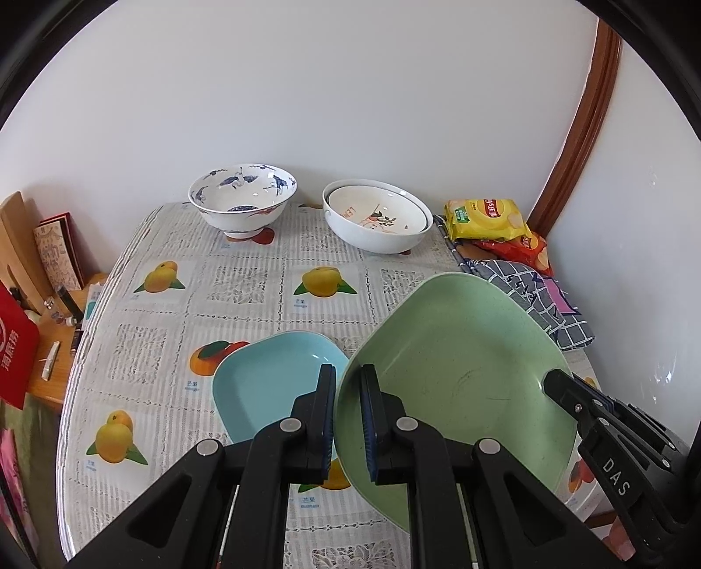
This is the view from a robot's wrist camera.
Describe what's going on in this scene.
A black gripper is holding a light green dish above a table covered with a fruit-printed cloth. A light blue dish lies on the table, with patterned bowls along the back by a white wall. Snack bags and a checked cloth are at the right, and part of a wooden surface with small items shows at the left.

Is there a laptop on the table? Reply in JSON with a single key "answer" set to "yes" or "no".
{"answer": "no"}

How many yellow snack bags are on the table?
Just one

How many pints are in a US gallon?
8 pints

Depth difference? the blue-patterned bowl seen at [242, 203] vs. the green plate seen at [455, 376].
0.309 meters

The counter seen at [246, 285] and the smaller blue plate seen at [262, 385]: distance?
0.153 meters

